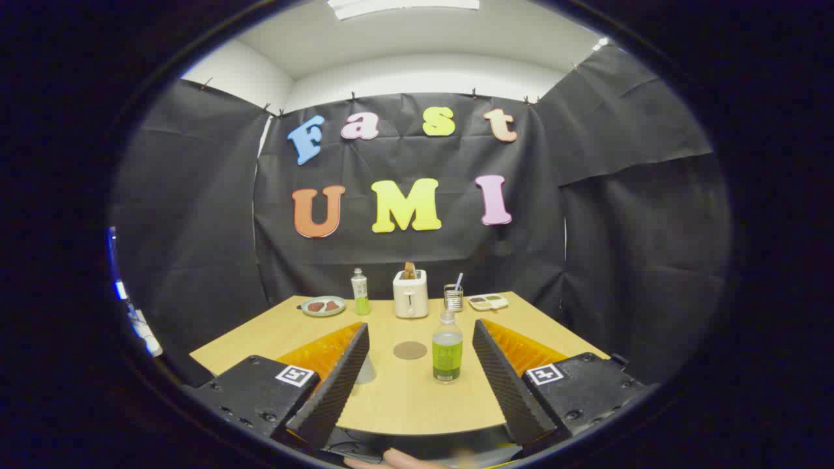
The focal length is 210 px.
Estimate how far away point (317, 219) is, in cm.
99.9
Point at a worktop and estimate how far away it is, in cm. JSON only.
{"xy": [260, 335], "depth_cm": 46.3}
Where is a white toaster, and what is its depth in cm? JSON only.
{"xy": [410, 294], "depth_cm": 72.4}
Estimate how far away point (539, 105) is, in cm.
100.2
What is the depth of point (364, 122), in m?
1.029
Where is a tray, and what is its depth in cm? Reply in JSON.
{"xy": [488, 301], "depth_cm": 79.2}
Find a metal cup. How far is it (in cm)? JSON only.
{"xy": [453, 296], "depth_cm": 78.9}
